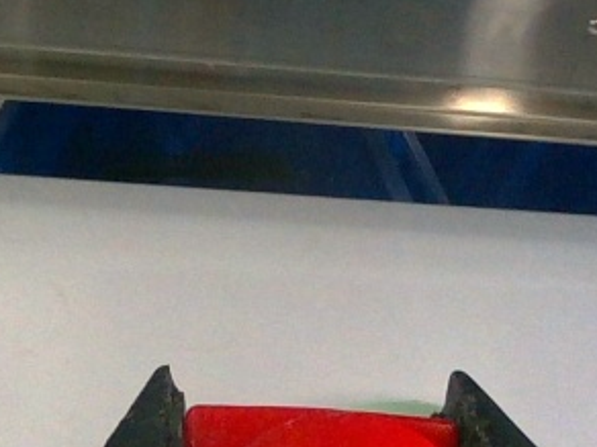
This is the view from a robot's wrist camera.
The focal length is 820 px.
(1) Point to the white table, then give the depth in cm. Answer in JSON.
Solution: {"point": [180, 294], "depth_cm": 46}
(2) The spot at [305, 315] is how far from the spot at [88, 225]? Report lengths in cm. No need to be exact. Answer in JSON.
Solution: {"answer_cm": 14}
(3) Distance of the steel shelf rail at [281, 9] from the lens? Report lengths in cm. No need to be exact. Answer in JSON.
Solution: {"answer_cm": 41}
